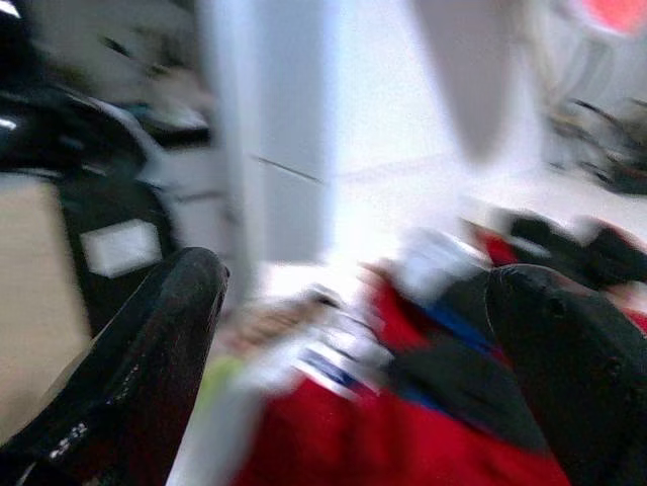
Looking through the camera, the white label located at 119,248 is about 18.8 in away.
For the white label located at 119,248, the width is 3.2 in.
